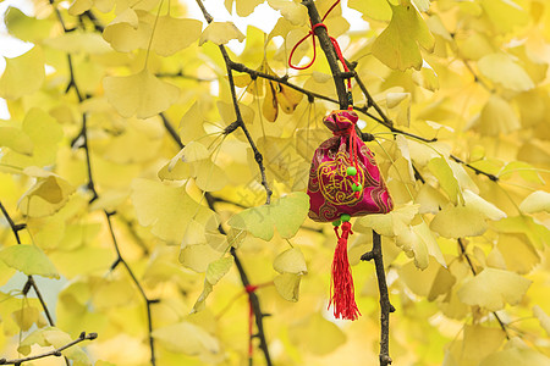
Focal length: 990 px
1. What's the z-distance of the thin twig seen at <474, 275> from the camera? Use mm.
about 1034 mm
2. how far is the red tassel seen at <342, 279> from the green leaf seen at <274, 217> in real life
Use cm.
about 10.9 cm
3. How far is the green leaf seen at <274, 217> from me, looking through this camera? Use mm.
about 774 mm
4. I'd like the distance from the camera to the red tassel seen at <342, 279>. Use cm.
about 84.8 cm
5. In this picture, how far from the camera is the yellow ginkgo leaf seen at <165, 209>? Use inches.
about 35.5 in
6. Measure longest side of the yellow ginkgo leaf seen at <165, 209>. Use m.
about 0.071 m
